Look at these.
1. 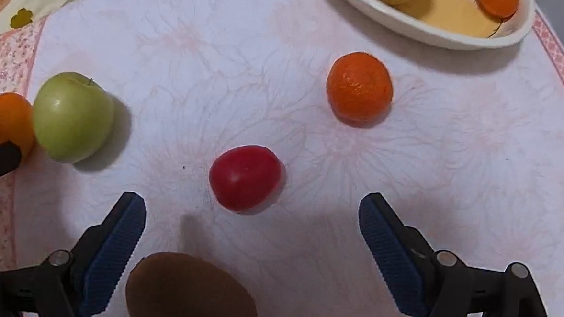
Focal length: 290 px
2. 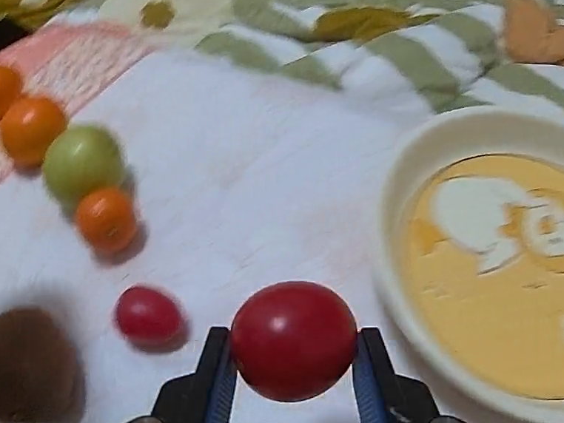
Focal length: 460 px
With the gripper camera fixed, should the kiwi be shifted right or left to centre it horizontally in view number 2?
right
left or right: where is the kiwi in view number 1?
left
